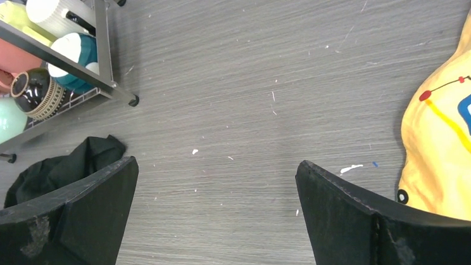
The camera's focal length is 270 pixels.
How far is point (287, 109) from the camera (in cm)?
40.3
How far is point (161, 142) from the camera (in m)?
0.485
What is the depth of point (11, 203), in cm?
50.1
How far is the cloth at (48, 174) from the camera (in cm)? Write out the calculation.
True size ≈ 23.0 cm
Edges: (6, 196), (118, 141)
Size in pixels = sqrt((118 - 6)^2 + (196 - 141)^2) = 125 px
Distance = focal length * true size / size in pixels = 270 * 23.0 / 125 = 49.7 cm
